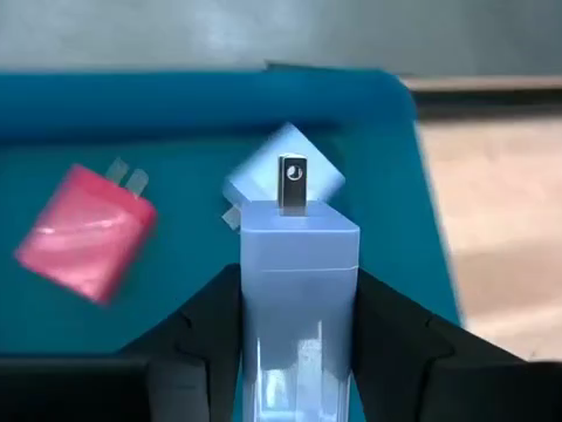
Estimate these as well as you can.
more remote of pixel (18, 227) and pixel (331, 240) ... pixel (18, 227)
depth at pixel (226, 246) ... 23.2 centimetres
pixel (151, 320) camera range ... 21.0 centimetres
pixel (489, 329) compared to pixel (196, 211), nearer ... pixel (196, 211)
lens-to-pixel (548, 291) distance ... 29.6 centimetres
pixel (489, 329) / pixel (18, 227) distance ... 31.1 centimetres
